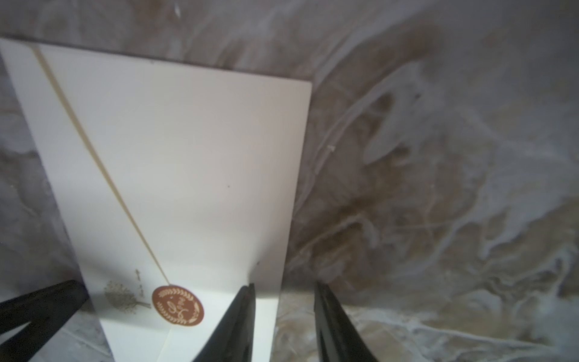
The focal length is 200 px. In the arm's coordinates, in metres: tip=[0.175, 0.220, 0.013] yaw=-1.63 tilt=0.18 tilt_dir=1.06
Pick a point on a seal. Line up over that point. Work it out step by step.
Seal: at (178, 306)
Where the gripper would land: (286, 291)
Gap right in the picture ≈ -0.060 m
Gap up in the picture ≈ -0.021 m
Picture right, in the arm's axes = (cos(yaw), sin(yaw)) = (cos(-1.63), sin(-1.63)) = (-0.059, -0.998)
Picture up, in the arm's axes = (-sin(yaw), cos(yaw)) = (0.998, -0.059)
Move = gap right · picture right + gap up · picture up = -0.060 · (-0.059, -0.998) + (-0.021) · (0.998, -0.059) = (-0.017, 0.061) m
Target = tip + move = (0.175, 0.220) + (-0.017, 0.061) = (0.158, 0.281) m
Length of the move = √((-0.017)² + 0.061²) = 0.063 m
Lined up before moving (within 0.02 m)? 0.063 ≥ 0.02, so no
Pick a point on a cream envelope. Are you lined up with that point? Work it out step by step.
Cream envelope: at (169, 145)
Where the gripper would land: (286, 291)
Gap right in the picture ≈ -0.045 m
Gap up in the picture ≈ 0.064 m
Picture right, in the arm's axes = (cos(yaw), sin(yaw)) = (cos(-1.63), sin(-1.63)) = (-0.059, -0.998)
Picture up, in the arm's axes = (-sin(yaw), cos(yaw)) = (0.998, -0.059)
Move = gap right · picture right + gap up · picture up = -0.045 · (-0.059, -0.998) + 0.064 · (0.998, -0.059) = (0.067, 0.041) m
Target = tip + move = (0.175, 0.220) + (0.067, 0.041) = (0.242, 0.261) m
Length of the move = √(0.067² + 0.041²) = 0.079 m
Lined up (within 0.02 m)? 0.079 ≥ 0.02, so no
